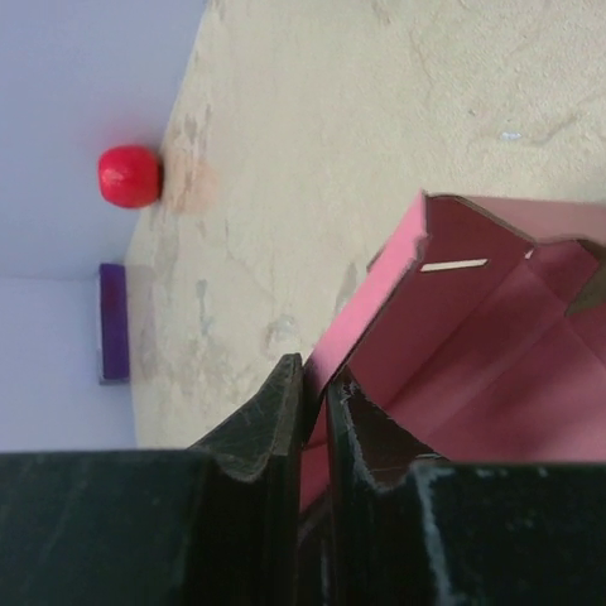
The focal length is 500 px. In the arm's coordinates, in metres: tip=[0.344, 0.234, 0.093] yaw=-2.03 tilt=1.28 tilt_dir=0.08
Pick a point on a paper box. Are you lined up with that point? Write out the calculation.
Paper box: at (457, 337)
Where the gripper would land, going straight down: (488, 366)
Error right in the image ≈ -0.010 m
Error up in the image ≈ 0.011 m
Image right, in the arm's axes = (cos(yaw), sin(yaw)) = (cos(-2.03), sin(-2.03)) = (-0.443, -0.896)
Image up, in the arm's axes = (-sin(yaw), cos(yaw)) = (0.896, -0.443)
Move = error right × image right + error up × image up = -0.010 × (-0.443, -0.896) + 0.011 × (0.896, -0.443) = (0.014, 0.004) m
Target = tip + move = (0.344, 0.234) + (0.014, 0.004) = (0.358, 0.238) m
Length of the move = √(0.014² + 0.004²) = 0.015 m
Lined up (within 0.02 m)? 0.015 < 0.02, so yes
